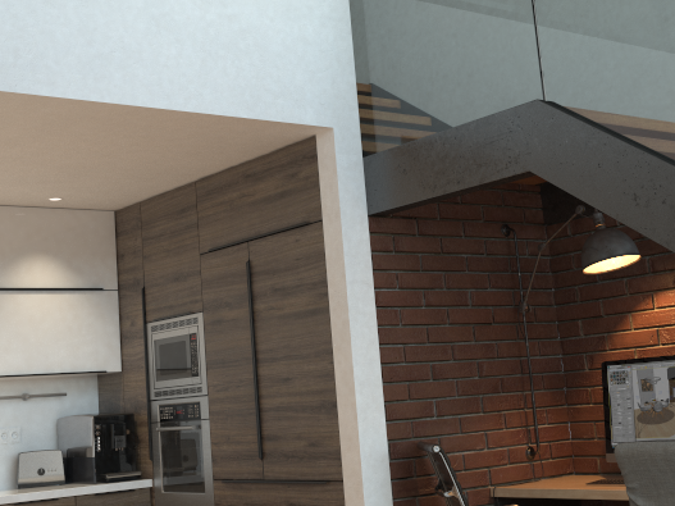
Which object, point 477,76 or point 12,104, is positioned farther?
point 477,76

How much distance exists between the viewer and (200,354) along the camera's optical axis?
19.4 feet

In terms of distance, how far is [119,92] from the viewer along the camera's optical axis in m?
4.42

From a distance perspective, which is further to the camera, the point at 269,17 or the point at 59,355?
the point at 59,355

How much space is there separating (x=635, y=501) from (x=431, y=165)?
1639 mm

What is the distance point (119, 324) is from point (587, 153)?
336 cm

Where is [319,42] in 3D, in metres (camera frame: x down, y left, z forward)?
(-0.95, 0.08, 5.12)

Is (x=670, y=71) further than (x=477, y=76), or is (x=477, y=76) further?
(x=477, y=76)

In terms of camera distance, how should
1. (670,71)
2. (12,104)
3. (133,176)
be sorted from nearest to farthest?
1. (670,71)
2. (12,104)
3. (133,176)

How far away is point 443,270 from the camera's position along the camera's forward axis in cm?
540

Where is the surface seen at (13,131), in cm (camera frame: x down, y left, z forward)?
(-51, 136, 469)

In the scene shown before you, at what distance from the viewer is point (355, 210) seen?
510 cm

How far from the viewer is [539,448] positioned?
5.61 m

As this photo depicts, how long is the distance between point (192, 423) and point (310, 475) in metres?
1.60

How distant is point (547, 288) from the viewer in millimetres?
5842

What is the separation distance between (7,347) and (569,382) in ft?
9.78

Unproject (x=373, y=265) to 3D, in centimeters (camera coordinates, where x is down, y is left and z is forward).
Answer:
(6, -16, 512)

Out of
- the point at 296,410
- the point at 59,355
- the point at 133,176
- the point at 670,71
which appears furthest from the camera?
the point at 59,355

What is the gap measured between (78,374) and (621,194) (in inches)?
140

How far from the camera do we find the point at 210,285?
5.86 metres

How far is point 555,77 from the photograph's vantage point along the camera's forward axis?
4.36 metres

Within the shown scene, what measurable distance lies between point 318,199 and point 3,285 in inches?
81.2

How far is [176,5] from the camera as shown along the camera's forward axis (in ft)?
15.3
